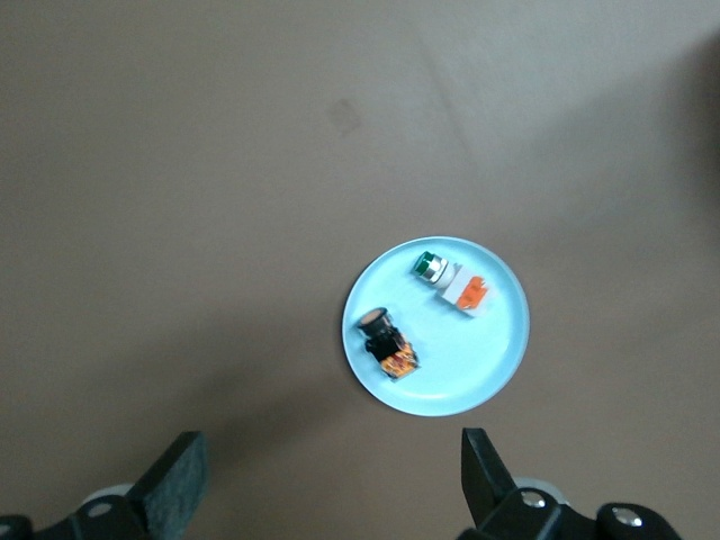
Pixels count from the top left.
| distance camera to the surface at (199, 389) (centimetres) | 44 |
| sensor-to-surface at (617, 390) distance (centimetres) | 46 |
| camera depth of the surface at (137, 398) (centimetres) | 44 |
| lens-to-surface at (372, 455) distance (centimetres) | 46 |
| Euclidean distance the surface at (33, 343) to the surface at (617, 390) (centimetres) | 60 |
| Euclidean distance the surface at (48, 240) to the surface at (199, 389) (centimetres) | 20 |
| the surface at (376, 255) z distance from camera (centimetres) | 42 |
